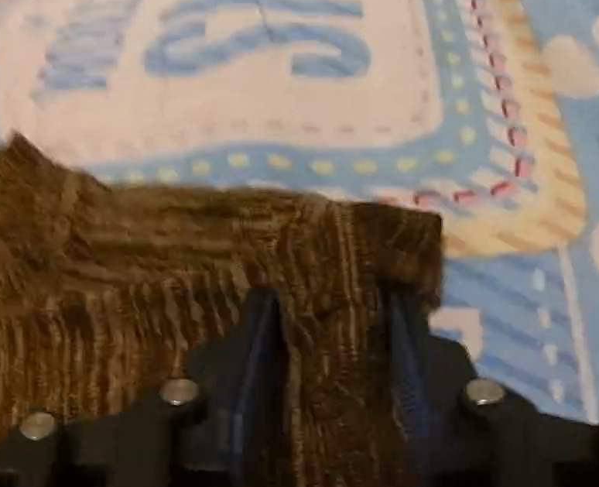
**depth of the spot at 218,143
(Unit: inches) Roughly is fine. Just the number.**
6

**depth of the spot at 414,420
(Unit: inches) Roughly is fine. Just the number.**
3

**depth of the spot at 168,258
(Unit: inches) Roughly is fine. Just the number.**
5

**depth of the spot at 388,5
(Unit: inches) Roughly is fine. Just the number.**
7

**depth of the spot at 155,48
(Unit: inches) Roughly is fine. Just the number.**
7

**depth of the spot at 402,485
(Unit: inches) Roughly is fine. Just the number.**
4

